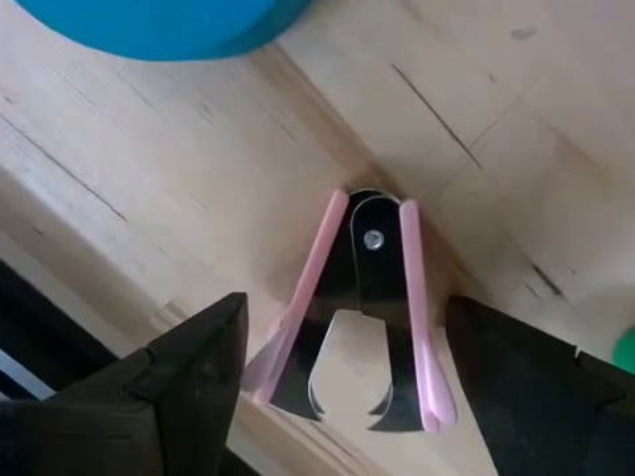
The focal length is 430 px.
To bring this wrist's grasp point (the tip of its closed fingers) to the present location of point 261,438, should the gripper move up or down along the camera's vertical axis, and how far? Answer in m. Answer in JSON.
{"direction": "down", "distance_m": 0.037}

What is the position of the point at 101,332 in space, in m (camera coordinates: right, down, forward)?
(-0.057, 0.025, 0.113)

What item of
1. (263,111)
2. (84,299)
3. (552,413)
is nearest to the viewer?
(552,413)

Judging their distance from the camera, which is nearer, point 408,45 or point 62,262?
point 408,45

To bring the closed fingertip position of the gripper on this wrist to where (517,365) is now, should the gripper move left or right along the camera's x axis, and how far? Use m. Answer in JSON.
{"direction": "right", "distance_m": 0.023}

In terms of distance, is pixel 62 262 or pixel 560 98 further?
pixel 62 262

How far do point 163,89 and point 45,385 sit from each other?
78 millimetres

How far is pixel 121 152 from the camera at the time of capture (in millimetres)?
94

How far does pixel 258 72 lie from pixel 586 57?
0.061 metres

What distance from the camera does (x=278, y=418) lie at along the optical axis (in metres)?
0.117

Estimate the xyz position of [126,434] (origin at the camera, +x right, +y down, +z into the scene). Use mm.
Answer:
(-21, 21, 46)

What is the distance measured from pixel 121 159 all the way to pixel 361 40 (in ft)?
0.188

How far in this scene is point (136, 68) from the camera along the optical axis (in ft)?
0.286

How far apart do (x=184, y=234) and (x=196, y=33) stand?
4.8 centimetres

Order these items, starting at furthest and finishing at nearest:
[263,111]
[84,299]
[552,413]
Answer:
[84,299] → [263,111] → [552,413]

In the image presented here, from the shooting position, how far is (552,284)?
0.308 ft

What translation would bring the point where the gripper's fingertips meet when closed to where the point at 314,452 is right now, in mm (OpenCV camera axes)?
(-12, 41, 11)

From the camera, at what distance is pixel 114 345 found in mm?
114

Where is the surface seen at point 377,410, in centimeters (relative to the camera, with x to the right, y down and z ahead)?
(1.3, 3.7, 9.0)

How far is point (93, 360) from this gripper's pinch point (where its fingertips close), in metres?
0.072

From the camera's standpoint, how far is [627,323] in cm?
9.5

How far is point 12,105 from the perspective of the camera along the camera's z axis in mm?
93

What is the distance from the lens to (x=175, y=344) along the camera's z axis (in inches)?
2.90

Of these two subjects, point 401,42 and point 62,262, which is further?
point 62,262

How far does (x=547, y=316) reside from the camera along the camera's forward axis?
9.7 cm

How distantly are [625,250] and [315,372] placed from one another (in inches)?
2.77
